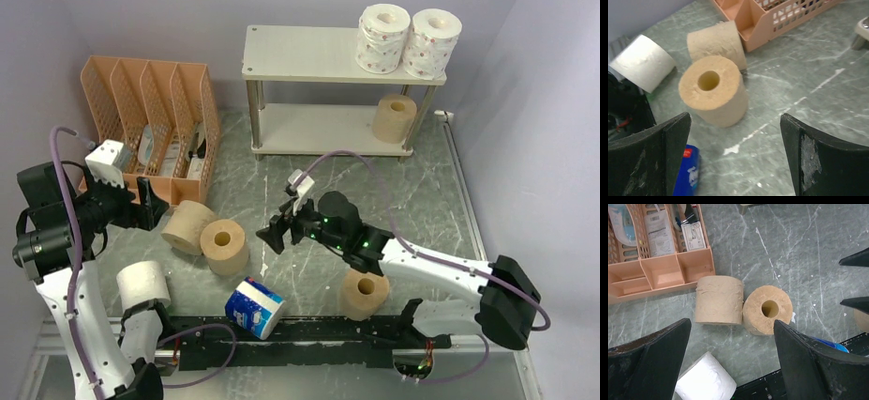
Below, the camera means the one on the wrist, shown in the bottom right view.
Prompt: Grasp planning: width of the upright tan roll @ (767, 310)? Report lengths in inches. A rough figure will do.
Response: I'd estimate 4 inches.

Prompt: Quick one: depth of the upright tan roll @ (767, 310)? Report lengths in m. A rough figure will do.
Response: The upright tan roll @ (767, 310) sits about 0.40 meters away.

